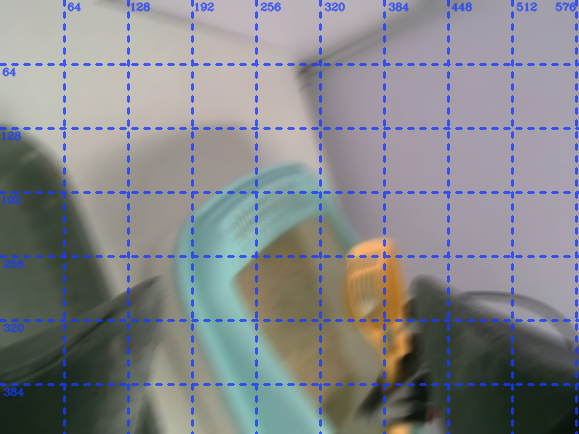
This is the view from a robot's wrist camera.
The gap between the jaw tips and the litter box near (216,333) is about 274 mm.
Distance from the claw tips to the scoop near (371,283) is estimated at 384 mm.
